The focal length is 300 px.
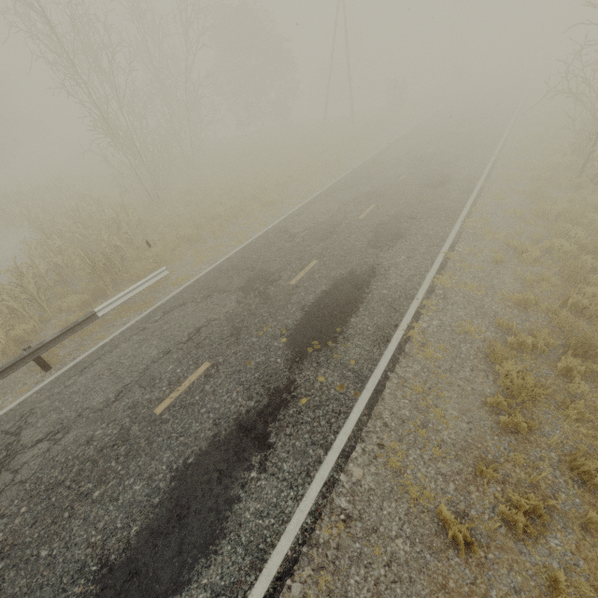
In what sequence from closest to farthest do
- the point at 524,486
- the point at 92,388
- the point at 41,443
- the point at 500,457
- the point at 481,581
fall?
the point at 481,581 → the point at 524,486 → the point at 500,457 → the point at 41,443 → the point at 92,388

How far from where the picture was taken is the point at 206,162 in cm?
2531

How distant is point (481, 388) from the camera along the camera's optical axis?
20.1 feet

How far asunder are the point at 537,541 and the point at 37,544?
297 inches

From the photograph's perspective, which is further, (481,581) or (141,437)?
(141,437)

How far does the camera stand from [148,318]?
30.4ft

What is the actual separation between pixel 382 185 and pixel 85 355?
14.4 m

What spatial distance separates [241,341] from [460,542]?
5650 millimetres

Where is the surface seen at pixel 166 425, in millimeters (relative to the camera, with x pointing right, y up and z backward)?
(-2701, -2587, -6109)

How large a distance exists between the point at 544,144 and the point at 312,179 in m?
13.0

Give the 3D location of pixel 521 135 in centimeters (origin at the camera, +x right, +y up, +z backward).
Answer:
(1486, 1093, -1994)

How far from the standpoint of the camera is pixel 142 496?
5109 mm

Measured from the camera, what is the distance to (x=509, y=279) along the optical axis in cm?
864

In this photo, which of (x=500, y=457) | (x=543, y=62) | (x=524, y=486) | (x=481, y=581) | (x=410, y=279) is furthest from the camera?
(x=543, y=62)

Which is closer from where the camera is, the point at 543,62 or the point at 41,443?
the point at 41,443

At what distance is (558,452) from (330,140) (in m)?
26.3

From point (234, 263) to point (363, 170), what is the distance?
441 inches

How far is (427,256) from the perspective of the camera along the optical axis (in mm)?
9828

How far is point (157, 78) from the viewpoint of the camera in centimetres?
1972

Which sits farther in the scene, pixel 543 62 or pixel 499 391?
pixel 543 62

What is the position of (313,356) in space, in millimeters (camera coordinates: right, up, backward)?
(343, -1360, -7074)

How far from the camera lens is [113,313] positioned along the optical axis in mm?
10047

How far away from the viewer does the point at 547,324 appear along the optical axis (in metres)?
7.18
